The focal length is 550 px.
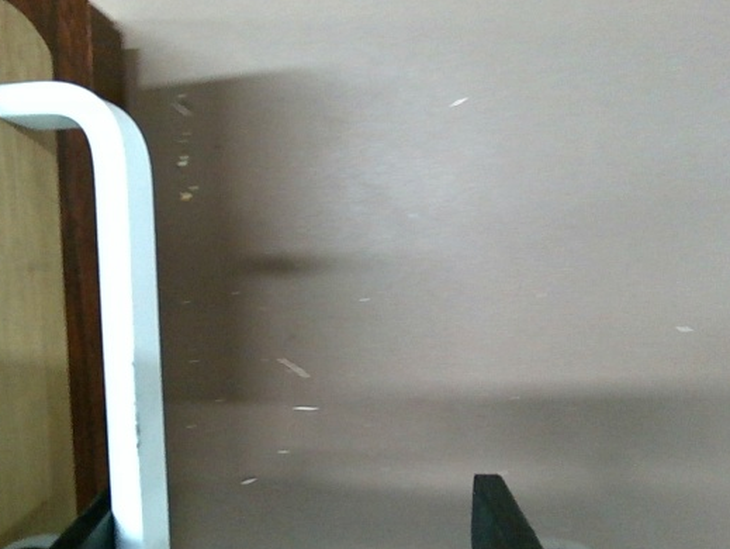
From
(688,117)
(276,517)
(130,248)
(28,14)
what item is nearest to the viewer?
(130,248)

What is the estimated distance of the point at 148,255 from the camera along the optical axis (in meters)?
0.123

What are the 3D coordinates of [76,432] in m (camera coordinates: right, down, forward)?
(-0.081, 0.045, 0.148)

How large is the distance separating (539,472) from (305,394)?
0.116 meters

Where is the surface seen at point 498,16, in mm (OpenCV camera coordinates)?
(60, -116, 252)

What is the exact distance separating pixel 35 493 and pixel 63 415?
0.021 meters

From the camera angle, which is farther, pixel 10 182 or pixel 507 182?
pixel 507 182

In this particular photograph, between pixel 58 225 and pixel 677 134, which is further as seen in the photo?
pixel 677 134

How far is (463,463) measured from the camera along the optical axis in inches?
10.14

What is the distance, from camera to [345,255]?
264 mm

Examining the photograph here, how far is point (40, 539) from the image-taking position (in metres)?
0.127

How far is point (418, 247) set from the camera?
0.259m

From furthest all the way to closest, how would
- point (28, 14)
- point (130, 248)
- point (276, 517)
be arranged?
point (276, 517) → point (28, 14) → point (130, 248)

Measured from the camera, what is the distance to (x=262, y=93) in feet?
0.884

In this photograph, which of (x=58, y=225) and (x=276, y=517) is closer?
(x=58, y=225)

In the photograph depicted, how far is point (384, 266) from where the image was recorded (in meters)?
0.261

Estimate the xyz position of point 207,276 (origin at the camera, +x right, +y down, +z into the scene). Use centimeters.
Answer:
(-8.1, 0.1, 27.6)

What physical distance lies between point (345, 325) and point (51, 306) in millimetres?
145

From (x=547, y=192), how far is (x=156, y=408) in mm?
194

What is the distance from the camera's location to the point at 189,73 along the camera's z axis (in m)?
0.275

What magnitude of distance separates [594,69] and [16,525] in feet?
0.876

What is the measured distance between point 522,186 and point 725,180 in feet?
0.272

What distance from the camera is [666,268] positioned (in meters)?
0.242
